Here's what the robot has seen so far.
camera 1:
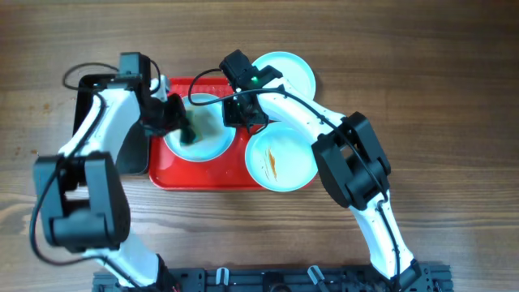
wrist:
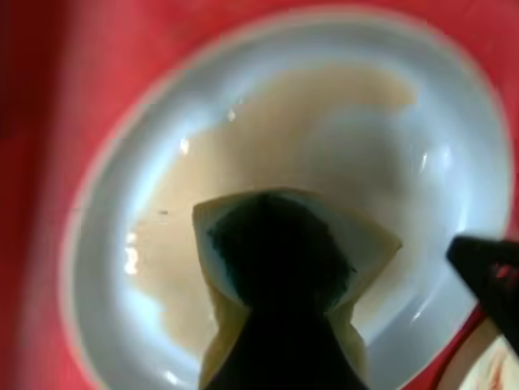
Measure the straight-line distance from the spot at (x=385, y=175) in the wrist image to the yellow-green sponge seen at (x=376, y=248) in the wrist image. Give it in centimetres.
3.5
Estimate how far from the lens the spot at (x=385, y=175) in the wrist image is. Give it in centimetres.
14.6
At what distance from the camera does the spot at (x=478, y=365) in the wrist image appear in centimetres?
21.0
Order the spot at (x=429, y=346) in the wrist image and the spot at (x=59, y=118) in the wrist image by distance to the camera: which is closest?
spot at (x=59, y=118) in the wrist image
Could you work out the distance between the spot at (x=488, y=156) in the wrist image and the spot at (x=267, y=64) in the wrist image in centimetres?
11.8
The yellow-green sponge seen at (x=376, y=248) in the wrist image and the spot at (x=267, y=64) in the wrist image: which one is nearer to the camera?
spot at (x=267, y=64) in the wrist image
